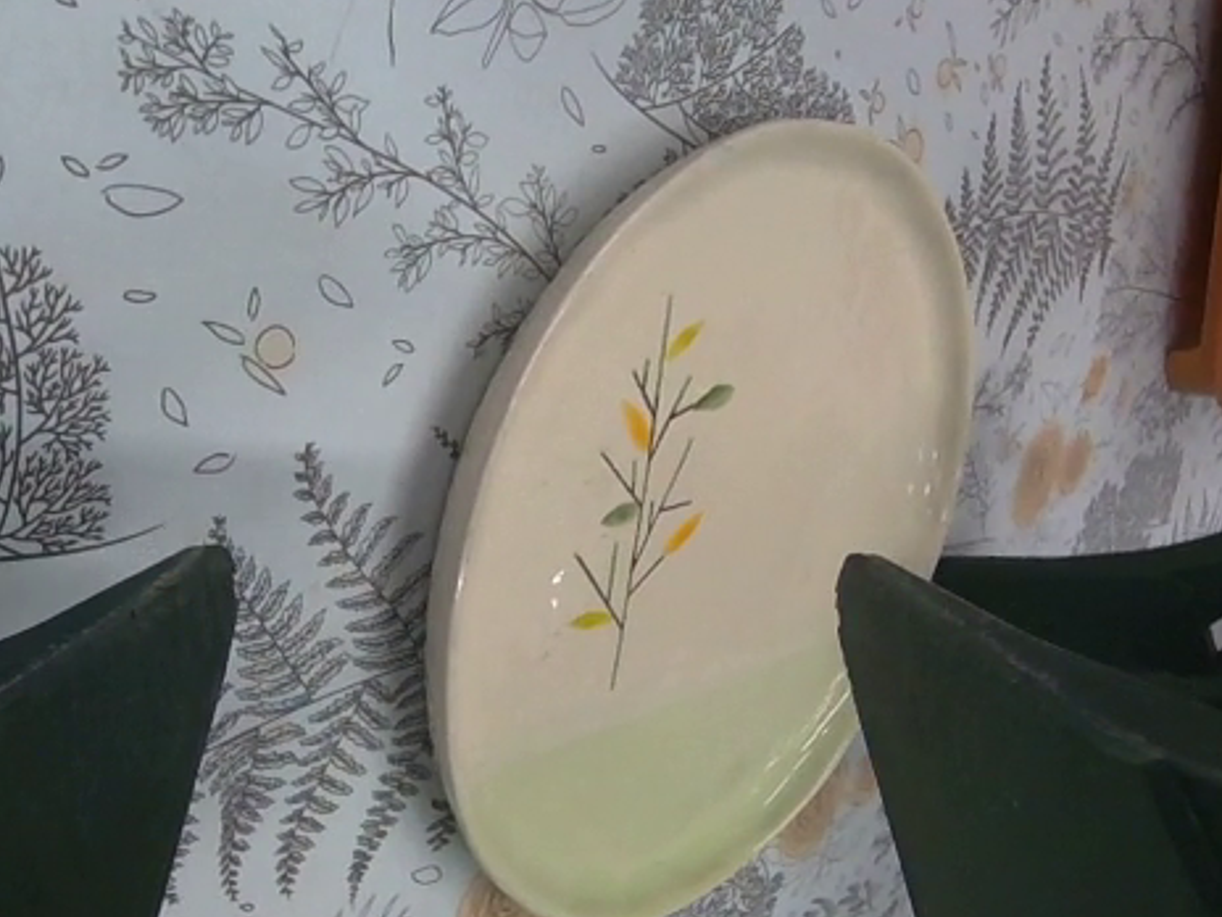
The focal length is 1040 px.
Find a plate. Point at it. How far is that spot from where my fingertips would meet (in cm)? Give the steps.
Where the fingertips would meet: pixel (533, 575), depth: about 14.9 cm
Plate: pixel (725, 407), depth: about 24.8 cm
Forward = object depth - fingertip depth = 24.8 - 14.9 = 9.9 cm
Right of the fingertips: about 4.5 cm
Down from the fingertips: about -2.8 cm
Distance = sqrt(forward^2 + right^2 + down^2) = sqrt(9.9^2 + 4.5^2 + (-2.8)^2) = 11.2 cm
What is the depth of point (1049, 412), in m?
0.417
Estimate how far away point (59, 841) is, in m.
0.098
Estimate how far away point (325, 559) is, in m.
0.189
